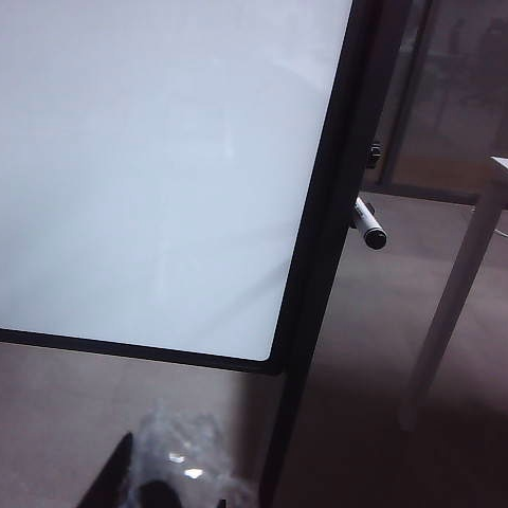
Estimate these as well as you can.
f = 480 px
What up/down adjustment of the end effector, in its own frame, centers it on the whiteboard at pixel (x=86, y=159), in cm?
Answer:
6.5 centimetres down
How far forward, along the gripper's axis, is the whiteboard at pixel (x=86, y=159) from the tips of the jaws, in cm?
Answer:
about 32.8 centimetres
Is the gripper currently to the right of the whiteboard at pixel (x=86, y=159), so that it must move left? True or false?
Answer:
true
